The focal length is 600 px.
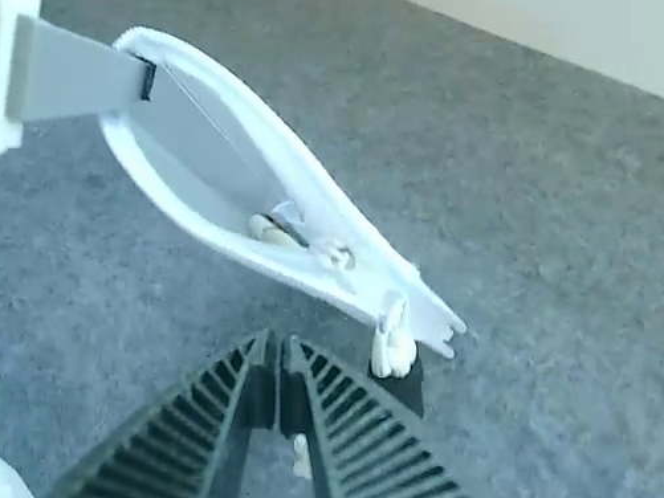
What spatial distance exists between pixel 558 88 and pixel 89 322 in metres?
0.40

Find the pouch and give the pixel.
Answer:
[214,152]

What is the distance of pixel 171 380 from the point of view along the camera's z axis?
1.090 feet

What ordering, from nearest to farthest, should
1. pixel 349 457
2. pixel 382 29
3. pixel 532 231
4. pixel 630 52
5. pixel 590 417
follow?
pixel 349 457
pixel 590 417
pixel 532 231
pixel 630 52
pixel 382 29

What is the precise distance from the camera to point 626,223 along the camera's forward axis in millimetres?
397

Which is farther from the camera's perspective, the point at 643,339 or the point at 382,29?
the point at 382,29

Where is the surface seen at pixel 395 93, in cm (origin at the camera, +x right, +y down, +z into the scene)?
(5.2, -12.9, 49.1)

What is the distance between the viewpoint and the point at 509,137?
454 millimetres

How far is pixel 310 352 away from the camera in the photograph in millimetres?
123

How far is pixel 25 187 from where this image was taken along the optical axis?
433mm

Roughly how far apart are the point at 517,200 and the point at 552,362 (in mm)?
123

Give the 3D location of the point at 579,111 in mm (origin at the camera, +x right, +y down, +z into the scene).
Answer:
(193, -107, 470)

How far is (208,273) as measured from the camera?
37.9 cm

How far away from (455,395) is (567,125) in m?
0.25

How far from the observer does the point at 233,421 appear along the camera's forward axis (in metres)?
0.10

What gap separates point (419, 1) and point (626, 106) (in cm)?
22.7

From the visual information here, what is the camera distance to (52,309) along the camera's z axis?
0.36 meters

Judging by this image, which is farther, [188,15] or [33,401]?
[188,15]
